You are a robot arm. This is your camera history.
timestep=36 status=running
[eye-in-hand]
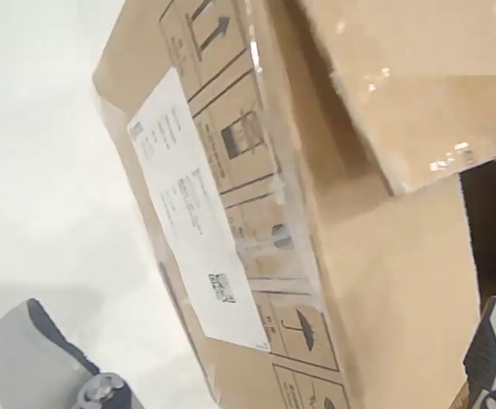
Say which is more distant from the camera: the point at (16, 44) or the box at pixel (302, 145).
the point at (16, 44)
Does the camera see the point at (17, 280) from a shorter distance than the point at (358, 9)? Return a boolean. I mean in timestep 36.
false
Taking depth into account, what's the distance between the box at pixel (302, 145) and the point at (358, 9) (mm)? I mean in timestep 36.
47 mm
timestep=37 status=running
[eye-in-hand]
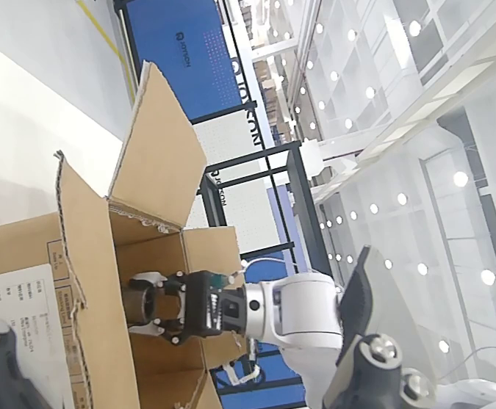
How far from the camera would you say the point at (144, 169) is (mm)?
322 mm
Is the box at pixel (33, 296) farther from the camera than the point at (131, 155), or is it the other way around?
the point at (131, 155)
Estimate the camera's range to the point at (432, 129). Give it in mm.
5456 mm
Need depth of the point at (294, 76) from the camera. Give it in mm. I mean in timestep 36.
121 mm
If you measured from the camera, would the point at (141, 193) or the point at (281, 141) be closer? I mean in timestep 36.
the point at (281, 141)
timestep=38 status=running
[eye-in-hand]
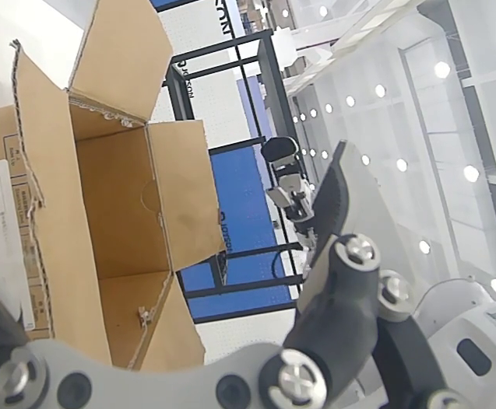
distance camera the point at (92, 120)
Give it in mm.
415 mm
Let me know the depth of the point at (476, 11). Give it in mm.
4534 mm
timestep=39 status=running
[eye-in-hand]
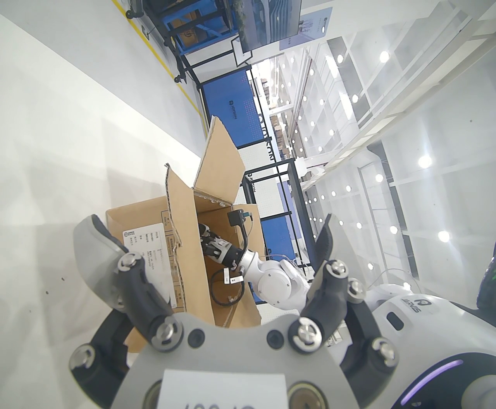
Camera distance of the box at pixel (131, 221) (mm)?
275 mm
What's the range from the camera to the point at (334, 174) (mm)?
5988 mm
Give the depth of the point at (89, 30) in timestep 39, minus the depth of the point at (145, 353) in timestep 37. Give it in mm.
596 mm
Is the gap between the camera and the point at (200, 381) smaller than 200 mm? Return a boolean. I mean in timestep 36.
false
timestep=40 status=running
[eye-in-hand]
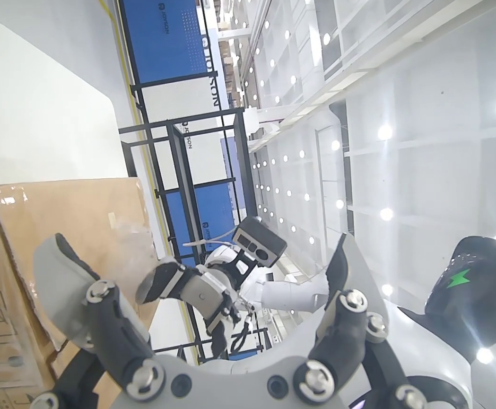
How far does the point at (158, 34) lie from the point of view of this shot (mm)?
2953 mm
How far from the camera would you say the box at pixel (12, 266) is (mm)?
124 mm
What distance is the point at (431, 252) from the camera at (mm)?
3977 mm
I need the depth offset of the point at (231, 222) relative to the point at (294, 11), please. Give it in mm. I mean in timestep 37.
-2277 mm
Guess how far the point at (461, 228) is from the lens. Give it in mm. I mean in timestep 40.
3524 mm
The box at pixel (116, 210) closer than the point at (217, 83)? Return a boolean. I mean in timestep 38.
true
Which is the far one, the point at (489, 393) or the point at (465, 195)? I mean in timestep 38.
the point at (465, 195)
